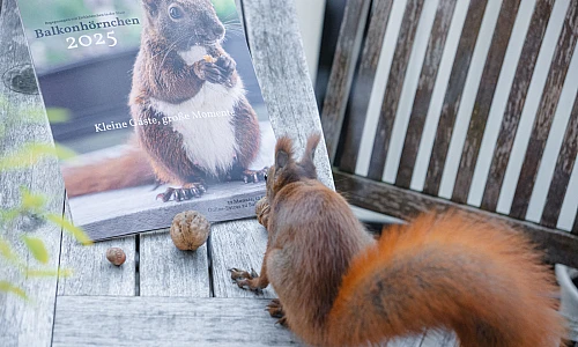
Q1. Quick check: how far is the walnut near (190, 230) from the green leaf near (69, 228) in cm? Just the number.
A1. 32.1

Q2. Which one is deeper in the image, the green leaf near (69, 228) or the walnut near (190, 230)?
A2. walnut

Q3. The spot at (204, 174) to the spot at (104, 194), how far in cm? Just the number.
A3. 10.5

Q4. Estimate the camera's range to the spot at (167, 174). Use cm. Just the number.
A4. 104.1

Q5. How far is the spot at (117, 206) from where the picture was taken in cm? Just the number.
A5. 100.9

